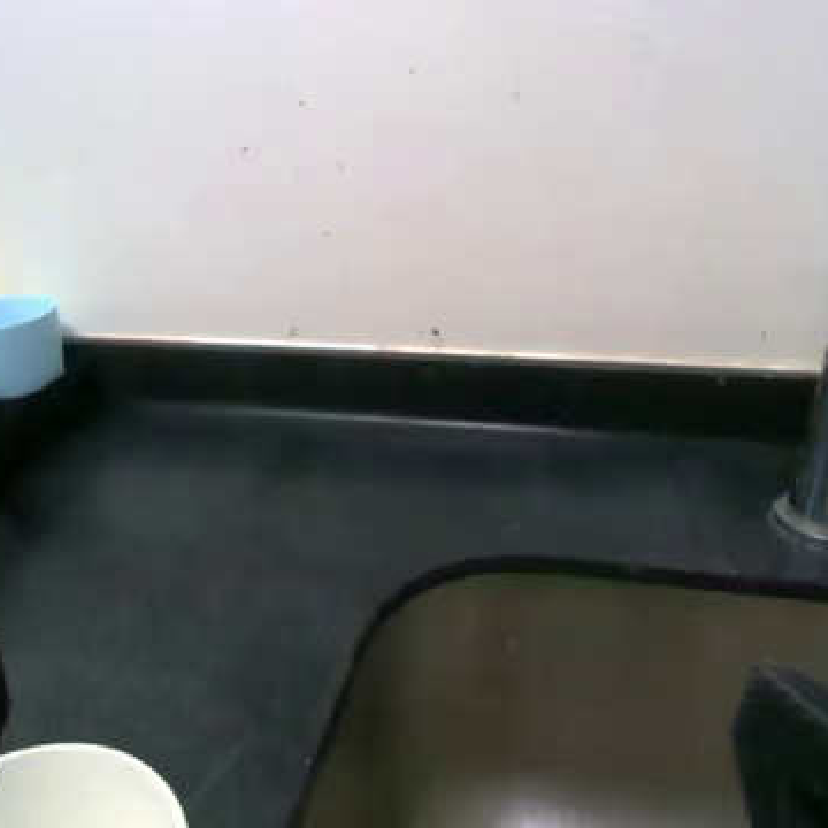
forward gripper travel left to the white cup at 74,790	5.2 cm
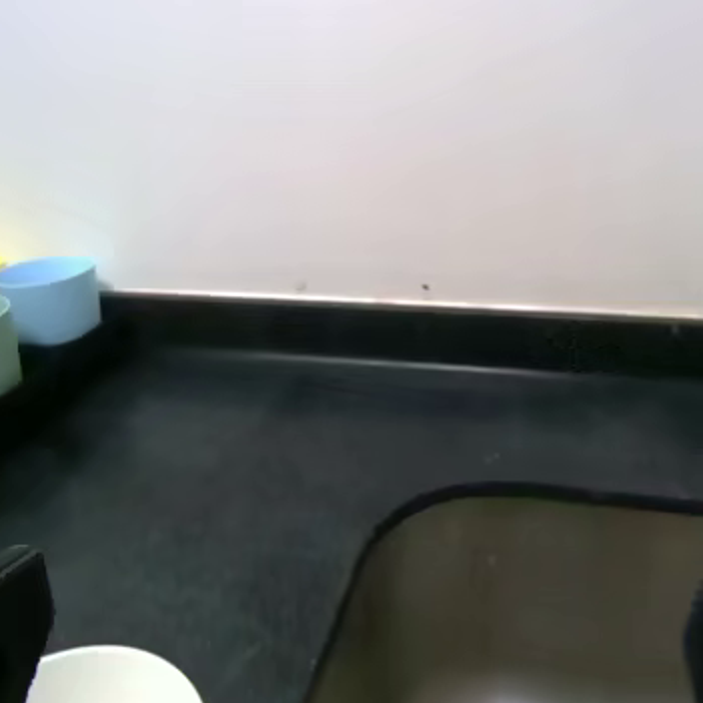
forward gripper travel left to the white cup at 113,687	5.2 cm
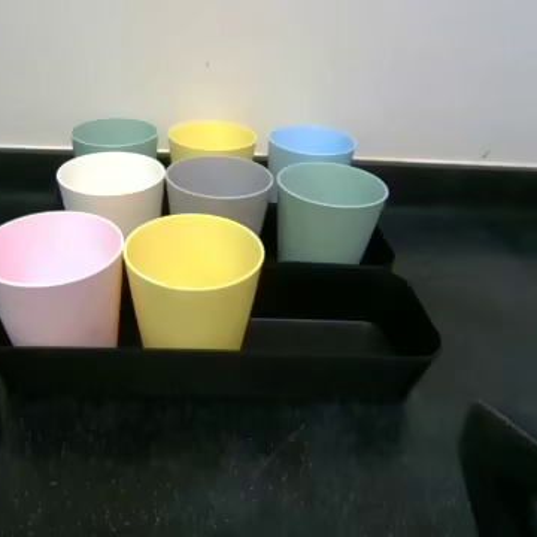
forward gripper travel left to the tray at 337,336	20.6 cm
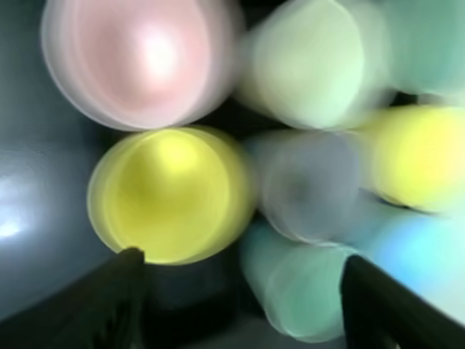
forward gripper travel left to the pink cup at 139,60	9.0 cm
